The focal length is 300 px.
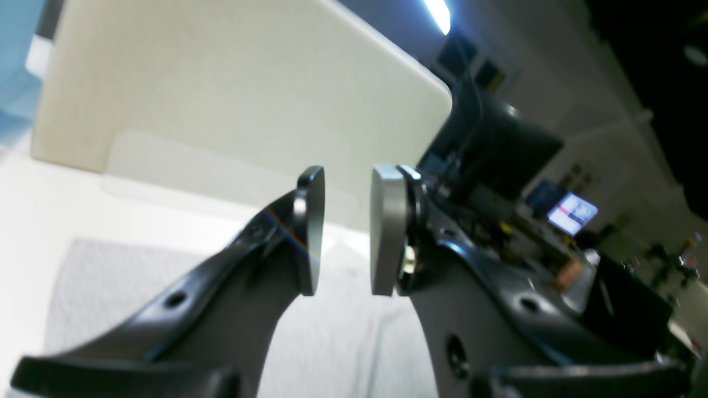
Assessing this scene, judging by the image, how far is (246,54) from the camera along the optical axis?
1.684 ft

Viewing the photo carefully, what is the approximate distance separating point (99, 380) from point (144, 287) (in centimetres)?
43.3

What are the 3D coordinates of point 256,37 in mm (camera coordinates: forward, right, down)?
(506, -175, -278)

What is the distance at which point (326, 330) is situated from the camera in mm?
471

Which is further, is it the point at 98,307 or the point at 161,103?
the point at 161,103

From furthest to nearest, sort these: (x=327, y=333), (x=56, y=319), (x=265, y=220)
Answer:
(x=327, y=333), (x=56, y=319), (x=265, y=220)

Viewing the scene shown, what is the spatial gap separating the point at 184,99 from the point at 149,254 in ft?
0.867

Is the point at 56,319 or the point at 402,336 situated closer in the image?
the point at 56,319

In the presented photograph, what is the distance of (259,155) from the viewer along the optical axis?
62.2 centimetres

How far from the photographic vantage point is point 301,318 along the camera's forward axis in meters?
0.469

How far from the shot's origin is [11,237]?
0.355m

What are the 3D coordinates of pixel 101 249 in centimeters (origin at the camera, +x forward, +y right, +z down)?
(40.5, -35.2, 6.5)

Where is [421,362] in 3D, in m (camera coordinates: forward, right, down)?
(0.515, 0.106, 0.276)

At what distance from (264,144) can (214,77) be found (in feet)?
0.490

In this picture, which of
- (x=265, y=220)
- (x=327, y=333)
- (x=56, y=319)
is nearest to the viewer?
(x=265, y=220)

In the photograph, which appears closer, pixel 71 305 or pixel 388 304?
pixel 71 305

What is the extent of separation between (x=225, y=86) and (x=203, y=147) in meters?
0.124

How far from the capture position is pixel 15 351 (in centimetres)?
26.5

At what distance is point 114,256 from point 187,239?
0.347ft

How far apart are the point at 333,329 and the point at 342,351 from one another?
1.67 inches

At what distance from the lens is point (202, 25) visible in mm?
466

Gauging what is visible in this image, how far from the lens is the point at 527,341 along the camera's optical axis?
5.3 centimetres

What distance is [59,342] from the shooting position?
28.8 centimetres
